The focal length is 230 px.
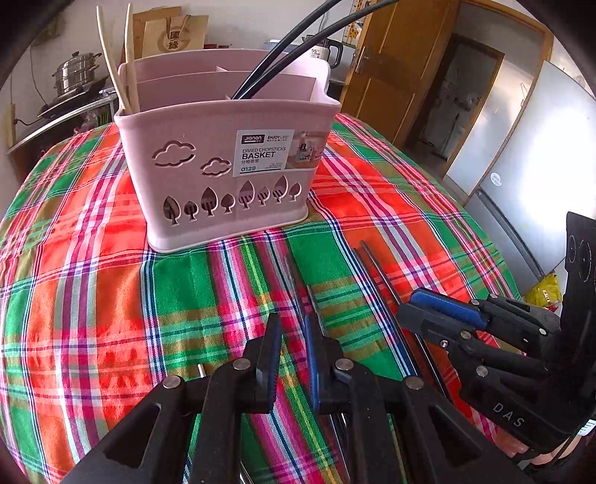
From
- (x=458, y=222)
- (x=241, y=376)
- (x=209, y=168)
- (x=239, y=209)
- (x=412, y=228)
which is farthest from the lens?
(x=458, y=222)

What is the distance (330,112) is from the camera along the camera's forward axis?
12.9 centimetres

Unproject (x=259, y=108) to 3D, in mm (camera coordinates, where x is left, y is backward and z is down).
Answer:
(20, -107, -86)

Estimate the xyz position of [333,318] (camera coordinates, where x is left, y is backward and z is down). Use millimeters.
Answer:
(-27, -155, 40)

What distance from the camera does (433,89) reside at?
1924mm

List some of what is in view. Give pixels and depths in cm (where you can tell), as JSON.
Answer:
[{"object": "thin chopstick", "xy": [298, 293], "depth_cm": 15.7}, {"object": "wooden door", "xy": [395, 75]}, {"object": "steamer pot", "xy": [76, 72]}, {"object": "pink divided chopstick basket", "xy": [224, 168], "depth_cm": 13.2}]

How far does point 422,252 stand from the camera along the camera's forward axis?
8.47 inches

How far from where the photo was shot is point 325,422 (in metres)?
0.111

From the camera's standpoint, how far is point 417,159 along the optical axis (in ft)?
7.909

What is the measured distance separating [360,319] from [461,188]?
2910 millimetres

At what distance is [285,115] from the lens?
118 mm

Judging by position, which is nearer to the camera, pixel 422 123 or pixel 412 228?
pixel 412 228

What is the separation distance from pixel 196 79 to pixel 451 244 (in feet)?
1.019

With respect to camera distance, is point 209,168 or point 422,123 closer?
point 209,168

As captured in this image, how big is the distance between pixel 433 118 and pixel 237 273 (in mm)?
3650

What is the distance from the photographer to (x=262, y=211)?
18.2 cm

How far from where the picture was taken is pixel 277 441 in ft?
0.326

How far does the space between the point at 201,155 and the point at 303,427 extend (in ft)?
0.558
